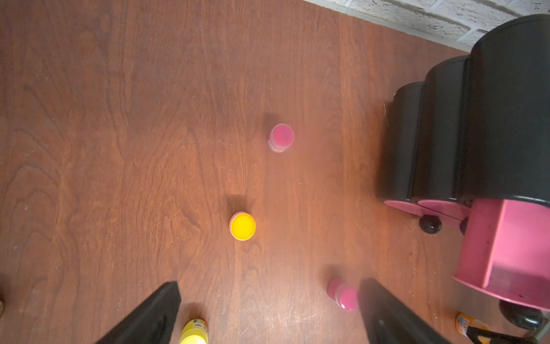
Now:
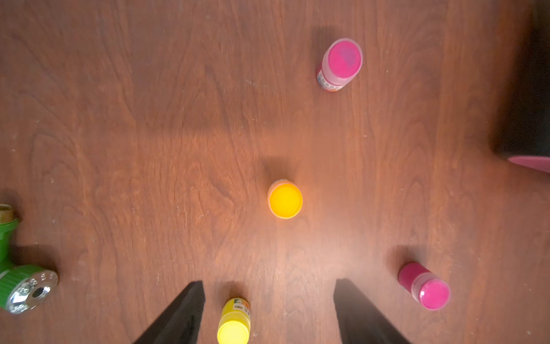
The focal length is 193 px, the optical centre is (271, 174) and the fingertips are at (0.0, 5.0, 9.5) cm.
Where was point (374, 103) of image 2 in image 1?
[304, 162]
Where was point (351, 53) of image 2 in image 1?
[287, 132]
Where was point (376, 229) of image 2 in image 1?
[310, 252]
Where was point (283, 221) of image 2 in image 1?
[240, 244]
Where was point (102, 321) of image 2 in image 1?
out of view
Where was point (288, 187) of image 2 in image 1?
[246, 216]
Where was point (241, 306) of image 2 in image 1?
[200, 325]
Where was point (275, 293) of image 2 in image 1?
[231, 311]
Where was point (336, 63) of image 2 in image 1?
[278, 136]
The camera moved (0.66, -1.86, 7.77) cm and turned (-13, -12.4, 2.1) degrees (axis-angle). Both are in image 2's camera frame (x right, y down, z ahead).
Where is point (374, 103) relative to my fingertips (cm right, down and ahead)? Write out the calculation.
Match in image 1: (304, 162)
Lens distortion: small
Corrected for the turn = (304, 162) rotated by (13, 12.4, -2.1) degrees = (351, 112)
Parallax in x = 351 - 374 = -23 px
Pixels from centre = 351 - 271 = 80 px
Depth = (focal length × move right - pixels from centre × move ahead) / parallax = (193 × 0.66 - 80 × 7.77) / (-23) = (127.38 - 621.6) / (-23) = -494.22 / (-23) = 21.5 cm
Right of the camera ≈ 11.4 cm
Down from the camera ≈ -7.4 cm
From the fingertips = (right, down, depth) - fingertips = (11.4, -7.4, 21.5) - (0.0, 5.0, 9.5) = (11.4, -12.4, 12.0) cm
Between the fingers? no
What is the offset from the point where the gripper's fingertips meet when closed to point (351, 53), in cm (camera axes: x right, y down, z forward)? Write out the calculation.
Match in image 1: (287, 132)
Lens distortion: small, but non-square pixels can throw off triangulation
Depth by eye ≈ 17.0 cm
Right of the camera ≈ 7.0 cm
Down from the camera ≈ -10.0 cm
From the fingertips = (right, down, depth) - fingertips = (7.0, -10.0, 17.0) - (0.0, 5.0, 9.5) = (7.0, -15.0, 7.5) cm
Between the fingers? no
